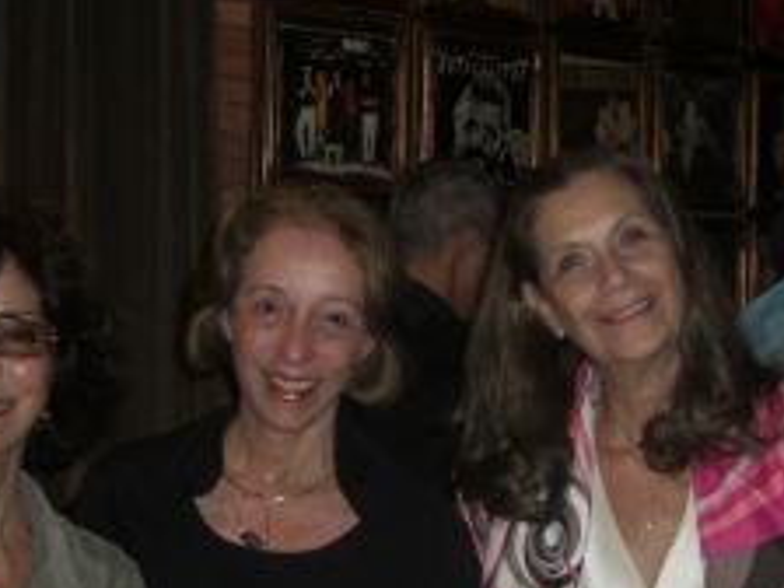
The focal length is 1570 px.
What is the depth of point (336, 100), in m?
3.365
